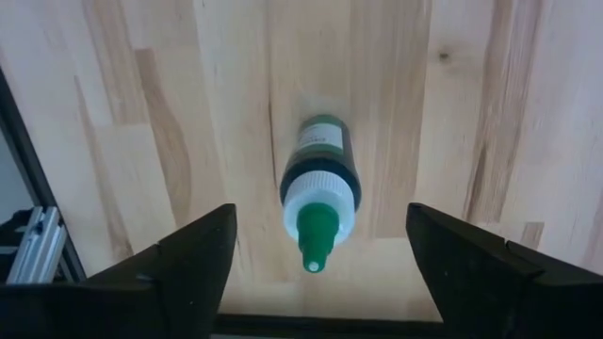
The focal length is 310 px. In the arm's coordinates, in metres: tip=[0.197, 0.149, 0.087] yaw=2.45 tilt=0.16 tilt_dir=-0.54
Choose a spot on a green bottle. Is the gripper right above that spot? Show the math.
Green bottle: at (319, 184)
Where the gripper would land: (331, 221)
Offset right in the picture ~ -0.005 m
Offset up in the picture ~ 0.012 m
Picture right, in the arm's axes = (cos(yaw), sin(yaw)) = (cos(2.45), sin(2.45)) = (-0.770, 0.638)
Picture up, in the arm's axes = (-sin(yaw), cos(yaw)) = (-0.638, -0.770)
Move = offset right * picture right + offset up * picture up = -0.005 * (-0.770, 0.638) + 0.012 * (-0.638, -0.770) = (-0.004, -0.012) m
Goal = tip + move = (0.197, 0.149) + (-0.004, -0.012) = (0.193, 0.137) m
Length of the move = sqrt((-0.004)**2 + (-0.012)**2) = 0.013 m
Lined up (within 0.02 m)? 0.013 < 0.02, so yes
